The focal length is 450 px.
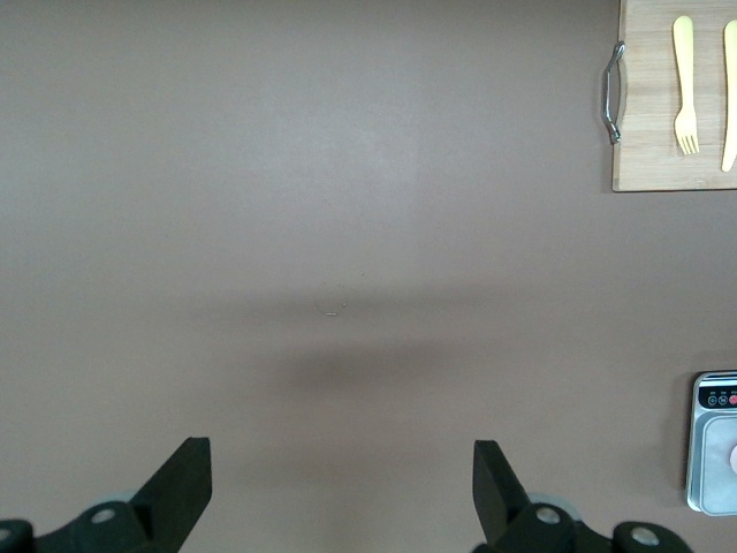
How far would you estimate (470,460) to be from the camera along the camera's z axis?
621mm

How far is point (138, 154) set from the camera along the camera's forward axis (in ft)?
1.78

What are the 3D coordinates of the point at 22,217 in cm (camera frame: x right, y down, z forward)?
(-43.5, -8.0, 55.0)

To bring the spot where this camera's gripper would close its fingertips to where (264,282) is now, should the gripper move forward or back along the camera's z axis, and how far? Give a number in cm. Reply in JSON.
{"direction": "forward", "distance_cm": 40.8}

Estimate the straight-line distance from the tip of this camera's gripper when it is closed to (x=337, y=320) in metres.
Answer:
0.42

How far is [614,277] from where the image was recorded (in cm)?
58.7

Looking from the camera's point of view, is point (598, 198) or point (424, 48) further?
point (598, 198)

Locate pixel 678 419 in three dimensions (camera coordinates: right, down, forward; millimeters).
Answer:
(431, 195, 622)

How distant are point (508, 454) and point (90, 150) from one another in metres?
0.67

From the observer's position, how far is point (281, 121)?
542mm

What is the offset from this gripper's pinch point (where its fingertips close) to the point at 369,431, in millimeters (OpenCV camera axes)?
(6, 143, 445)

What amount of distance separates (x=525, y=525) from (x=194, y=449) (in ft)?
0.34

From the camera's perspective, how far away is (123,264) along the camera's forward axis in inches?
22.17

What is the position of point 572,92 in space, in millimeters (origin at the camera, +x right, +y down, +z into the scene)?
(248, -233, 548)

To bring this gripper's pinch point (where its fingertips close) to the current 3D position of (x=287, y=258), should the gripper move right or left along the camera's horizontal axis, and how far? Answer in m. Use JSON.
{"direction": "left", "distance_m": 0.097}

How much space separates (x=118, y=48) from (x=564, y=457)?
2.566 ft

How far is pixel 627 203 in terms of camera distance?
1.877 feet

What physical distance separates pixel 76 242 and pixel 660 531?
2.106ft

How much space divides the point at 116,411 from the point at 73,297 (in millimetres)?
162

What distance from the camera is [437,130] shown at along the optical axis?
1.803 feet

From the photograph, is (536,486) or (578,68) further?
(536,486)

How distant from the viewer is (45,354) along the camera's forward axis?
57.8cm

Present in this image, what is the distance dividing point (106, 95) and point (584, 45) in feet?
1.91

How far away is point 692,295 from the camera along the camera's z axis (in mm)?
594

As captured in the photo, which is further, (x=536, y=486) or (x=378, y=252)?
(x=536, y=486)
